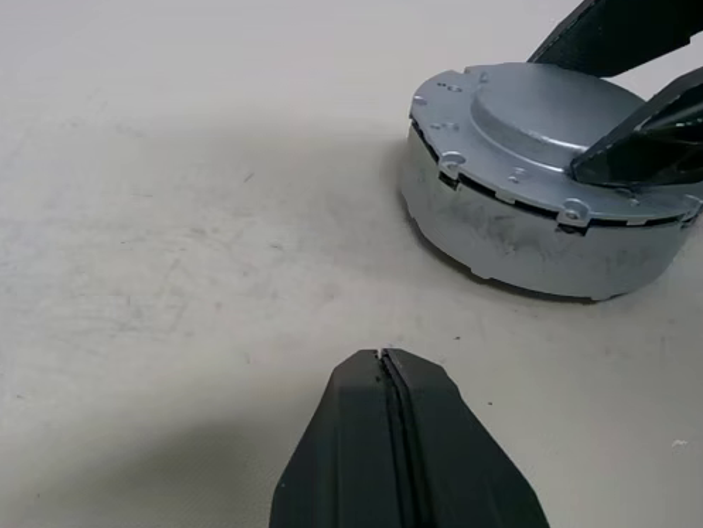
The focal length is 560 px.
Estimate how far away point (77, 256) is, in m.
0.162
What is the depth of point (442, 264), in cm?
17.2
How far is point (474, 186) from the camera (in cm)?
14.9
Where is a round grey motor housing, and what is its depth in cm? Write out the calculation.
Position in the image: (498, 130)
Opposite edges: (409, 143), (695, 217)
Apparent size = √((695 − 409)² + (217 − 143)²) = 295 px
Real size ≈ 8.0 cm
Distance = focal length × real size / apparent size = 560 × 8.0 / 295 = 15.2 cm
